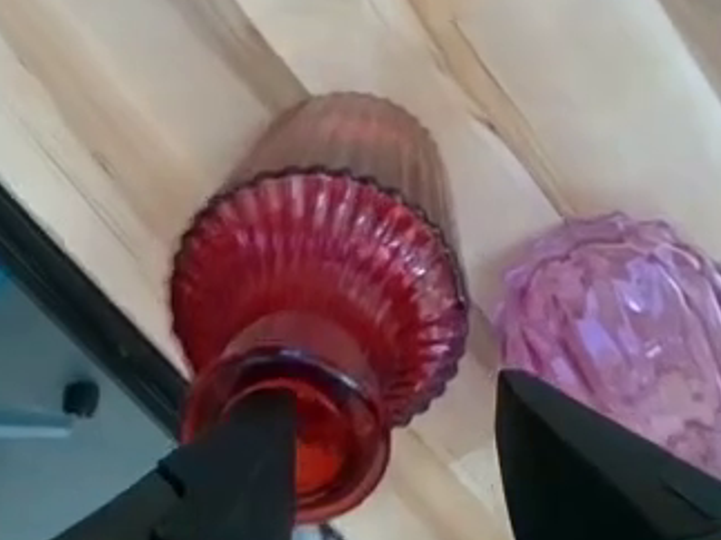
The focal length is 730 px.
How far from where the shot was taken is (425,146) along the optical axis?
0.622 ft

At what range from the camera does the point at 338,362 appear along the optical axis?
0.334 ft

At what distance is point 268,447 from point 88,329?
183 millimetres

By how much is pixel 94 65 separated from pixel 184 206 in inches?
1.91

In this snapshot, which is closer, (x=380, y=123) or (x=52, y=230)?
(x=380, y=123)

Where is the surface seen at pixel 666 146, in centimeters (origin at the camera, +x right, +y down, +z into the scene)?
(8.5, -3.5, 20.7)

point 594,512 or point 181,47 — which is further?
point 181,47

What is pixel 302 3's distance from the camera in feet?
0.652

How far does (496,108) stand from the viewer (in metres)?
0.206

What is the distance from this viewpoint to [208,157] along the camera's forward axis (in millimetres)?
217

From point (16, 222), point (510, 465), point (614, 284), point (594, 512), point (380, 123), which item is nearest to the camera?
point (594, 512)

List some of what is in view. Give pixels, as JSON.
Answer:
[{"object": "ribbed red glass vase", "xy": [320, 335]}, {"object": "textured pink-purple glass vase", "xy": [648, 346]}]

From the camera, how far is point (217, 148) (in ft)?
0.709

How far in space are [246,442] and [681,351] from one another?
0.143 meters

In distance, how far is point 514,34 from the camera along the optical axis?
0.650 ft

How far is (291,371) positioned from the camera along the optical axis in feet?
0.326

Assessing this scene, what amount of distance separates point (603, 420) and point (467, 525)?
19.1 cm

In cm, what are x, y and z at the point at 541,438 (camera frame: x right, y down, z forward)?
(2.1, 2.0, 8.6)
